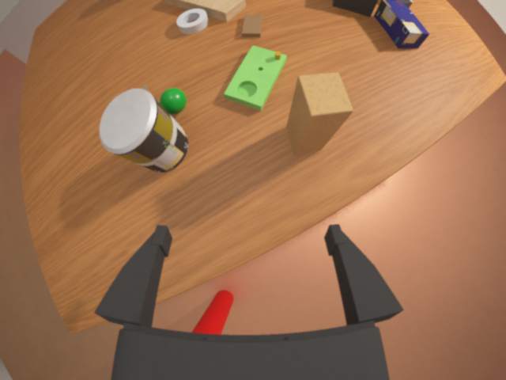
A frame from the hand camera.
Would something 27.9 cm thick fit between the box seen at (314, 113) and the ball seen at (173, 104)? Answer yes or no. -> no
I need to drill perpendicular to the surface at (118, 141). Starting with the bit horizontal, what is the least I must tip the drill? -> 90 deg
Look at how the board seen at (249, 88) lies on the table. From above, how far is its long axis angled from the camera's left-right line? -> 67 deg
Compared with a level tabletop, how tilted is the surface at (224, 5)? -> 0 deg
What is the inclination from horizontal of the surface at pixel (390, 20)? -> 90 deg
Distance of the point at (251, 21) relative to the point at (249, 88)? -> 14.6 cm
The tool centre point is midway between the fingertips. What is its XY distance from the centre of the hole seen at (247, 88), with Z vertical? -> 18.6 cm
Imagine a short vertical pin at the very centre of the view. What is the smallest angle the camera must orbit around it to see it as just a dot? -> 7 deg
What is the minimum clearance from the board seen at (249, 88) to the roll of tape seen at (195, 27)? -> 11.3 cm
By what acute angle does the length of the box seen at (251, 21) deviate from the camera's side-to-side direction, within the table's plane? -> 85 deg
